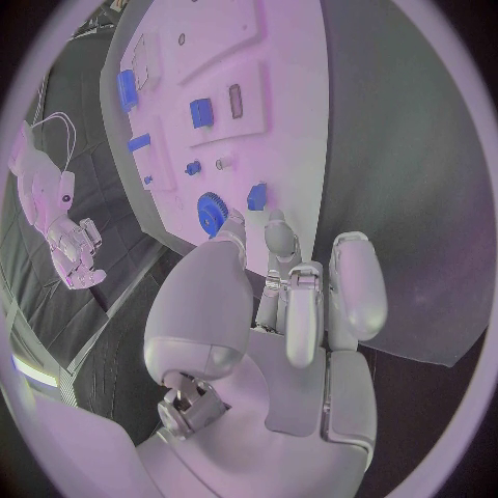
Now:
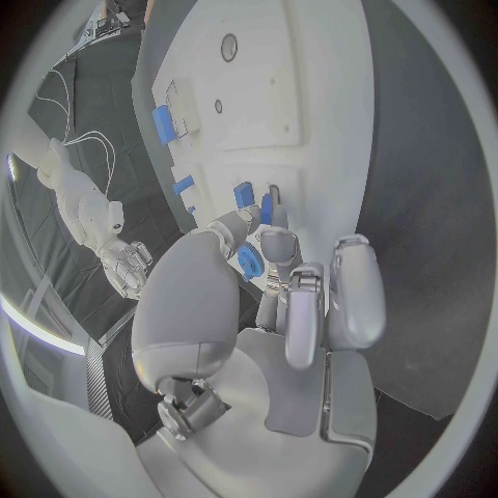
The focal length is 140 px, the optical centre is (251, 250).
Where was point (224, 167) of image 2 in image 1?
[183, 104]
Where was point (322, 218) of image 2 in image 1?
[289, 107]
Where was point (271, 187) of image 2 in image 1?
[230, 90]
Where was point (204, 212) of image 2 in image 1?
[162, 180]
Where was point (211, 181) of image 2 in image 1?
[168, 132]
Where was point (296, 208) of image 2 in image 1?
[259, 101]
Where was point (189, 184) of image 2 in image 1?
[145, 143]
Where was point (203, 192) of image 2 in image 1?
[161, 149]
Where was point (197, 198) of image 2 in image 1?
[154, 162]
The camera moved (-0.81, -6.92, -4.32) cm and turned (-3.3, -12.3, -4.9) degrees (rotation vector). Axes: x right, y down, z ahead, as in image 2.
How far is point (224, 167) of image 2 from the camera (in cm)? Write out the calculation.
Same point in image 1: (183, 104)
Lens distortion: too large to triangulate
Estimated depth: about 17.5 cm
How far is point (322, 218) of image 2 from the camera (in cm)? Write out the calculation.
Same point in image 1: (289, 107)
Lens distortion: too large to triangulate
Estimated depth: about 11.6 cm
